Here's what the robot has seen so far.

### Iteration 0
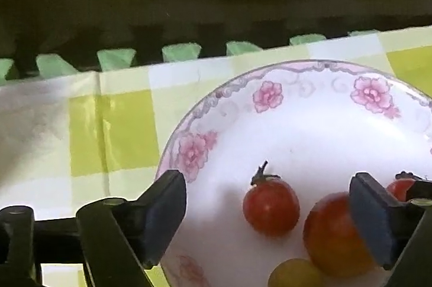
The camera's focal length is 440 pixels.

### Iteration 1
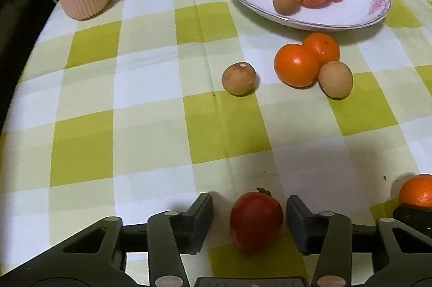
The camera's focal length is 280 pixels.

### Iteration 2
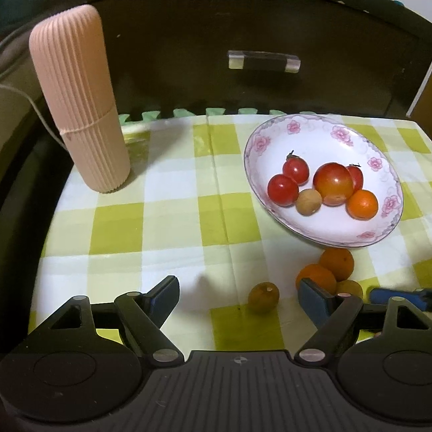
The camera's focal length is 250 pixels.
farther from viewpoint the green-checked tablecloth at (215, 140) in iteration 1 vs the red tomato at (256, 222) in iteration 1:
the green-checked tablecloth
